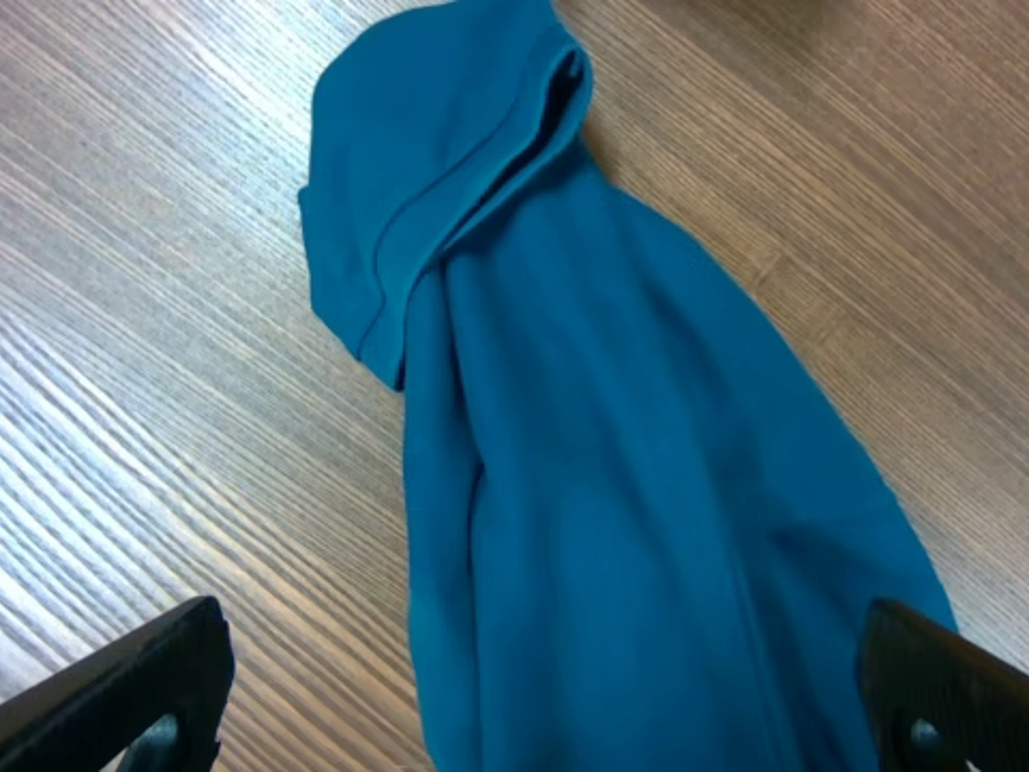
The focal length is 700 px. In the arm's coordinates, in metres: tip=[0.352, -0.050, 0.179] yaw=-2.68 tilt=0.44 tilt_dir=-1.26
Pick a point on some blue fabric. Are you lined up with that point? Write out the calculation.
Blue fabric: pixel (665, 537)
Spot straight below the gripper: (518, 478)
Gap right in the picture ≈ 0.051 m
Gap up in the picture ≈ -0.021 m
Picture right, in the arm's axes = (cos(yaw), sin(yaw)) = (cos(-2.68), sin(-2.68)) = (-0.895, -0.445)
Picture up, in the arm's axes = (-sin(yaw), cos(yaw)) = (0.445, -0.895)
Move = gap right × picture right + gap up × picture up = 0.051 × (-0.895, -0.445) + (-0.021) × (0.445, -0.895) = (-0.055, -0.004) m
Target = tip + move = (0.352, -0.050) + (-0.055, -0.004) = (0.297, -0.054) m
Length of the move = √((-0.055)² + (-0.004)²) = 0.055 m
Lined up (within 0.02 m)? 0.055 ≥ 0.02, so no
